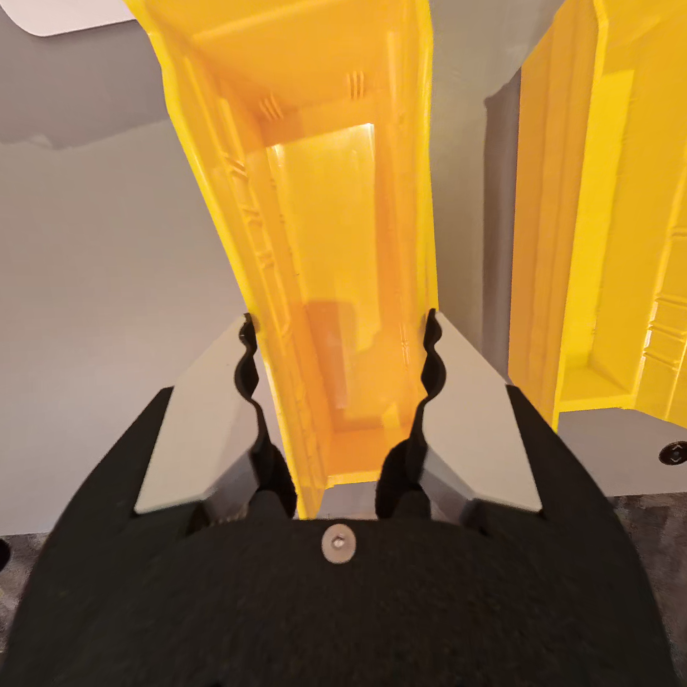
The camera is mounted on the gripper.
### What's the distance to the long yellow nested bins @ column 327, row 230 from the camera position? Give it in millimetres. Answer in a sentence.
The depth of the long yellow nested bins @ column 327, row 230 is 218 mm.

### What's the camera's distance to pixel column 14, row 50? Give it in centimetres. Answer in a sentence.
In camera coordinates, pixel column 14, row 50 has a depth of 23.3 cm.

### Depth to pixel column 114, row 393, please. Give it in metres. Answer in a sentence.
The distance from the camera to pixel column 114, row 393 is 0.358 m.

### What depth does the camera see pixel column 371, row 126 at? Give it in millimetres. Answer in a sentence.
The z-distance from the camera to pixel column 371, row 126 is 191 mm.

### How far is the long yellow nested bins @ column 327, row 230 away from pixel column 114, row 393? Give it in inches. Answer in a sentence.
Going straight from the long yellow nested bins @ column 327, row 230 to pixel column 114, row 393 covers 13.4 in.

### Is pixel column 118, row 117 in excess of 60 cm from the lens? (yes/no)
no

